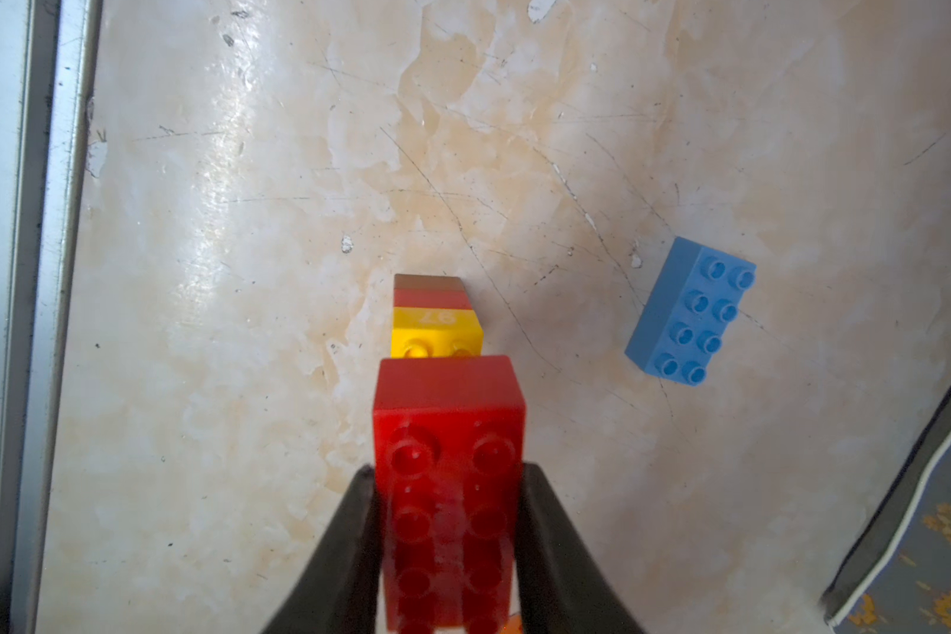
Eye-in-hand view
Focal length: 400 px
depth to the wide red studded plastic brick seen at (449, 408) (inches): 3.0
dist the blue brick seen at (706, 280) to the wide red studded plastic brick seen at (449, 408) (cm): 17.0
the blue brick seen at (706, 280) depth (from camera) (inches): 7.5
